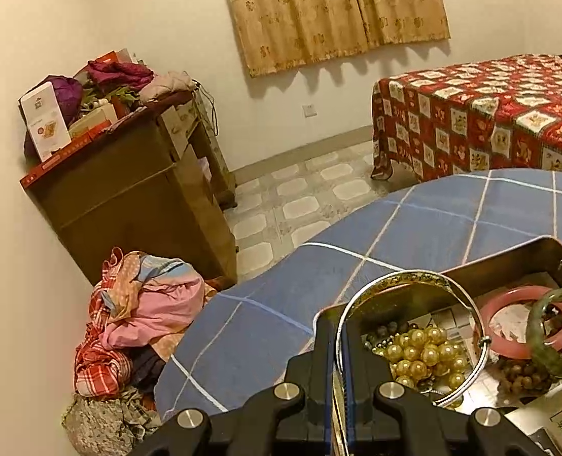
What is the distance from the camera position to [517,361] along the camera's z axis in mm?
140

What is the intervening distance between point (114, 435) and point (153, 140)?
910 millimetres

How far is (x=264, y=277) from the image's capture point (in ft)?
1.072

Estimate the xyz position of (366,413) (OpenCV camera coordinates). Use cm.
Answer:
(2.0, 4.7, 6.7)

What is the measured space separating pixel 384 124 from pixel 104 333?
1438 millimetres

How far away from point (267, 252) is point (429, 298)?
4.157 ft

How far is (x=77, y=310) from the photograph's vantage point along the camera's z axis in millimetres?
993

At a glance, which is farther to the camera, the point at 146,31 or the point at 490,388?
the point at 146,31

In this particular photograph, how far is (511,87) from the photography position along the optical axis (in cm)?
69.4

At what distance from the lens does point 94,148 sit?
89.2 cm

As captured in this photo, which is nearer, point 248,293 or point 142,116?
point 248,293

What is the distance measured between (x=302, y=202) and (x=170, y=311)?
3.354 feet

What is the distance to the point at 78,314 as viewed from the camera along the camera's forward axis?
99.2 cm

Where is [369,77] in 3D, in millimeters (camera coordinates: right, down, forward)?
(603, -1110, 2028)

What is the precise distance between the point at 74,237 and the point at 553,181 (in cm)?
138.7

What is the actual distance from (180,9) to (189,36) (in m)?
0.217

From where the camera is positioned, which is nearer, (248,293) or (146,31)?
(248,293)

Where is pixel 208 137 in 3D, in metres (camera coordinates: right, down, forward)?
(-0.447, -0.542, 1.786)

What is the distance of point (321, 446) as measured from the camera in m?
0.062

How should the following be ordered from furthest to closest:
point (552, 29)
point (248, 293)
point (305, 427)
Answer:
1. point (552, 29)
2. point (248, 293)
3. point (305, 427)

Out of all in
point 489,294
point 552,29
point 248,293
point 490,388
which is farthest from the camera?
point 552,29

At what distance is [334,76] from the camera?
2.004 meters

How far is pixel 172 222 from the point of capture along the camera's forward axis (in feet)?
3.534
